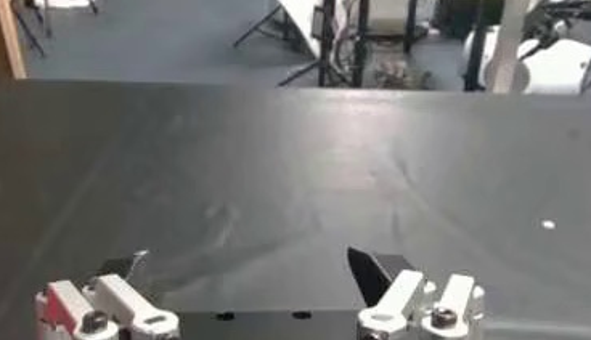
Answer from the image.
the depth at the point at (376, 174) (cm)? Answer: ~46.2 centimetres.
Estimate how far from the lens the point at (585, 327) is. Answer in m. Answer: ~0.326 metres.
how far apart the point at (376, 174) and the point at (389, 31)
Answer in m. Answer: ~3.237 metres.
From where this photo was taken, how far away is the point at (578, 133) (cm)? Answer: ~54.0 centimetres.
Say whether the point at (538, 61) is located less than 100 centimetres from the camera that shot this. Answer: No.
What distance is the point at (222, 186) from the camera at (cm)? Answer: ~43.3 centimetres.
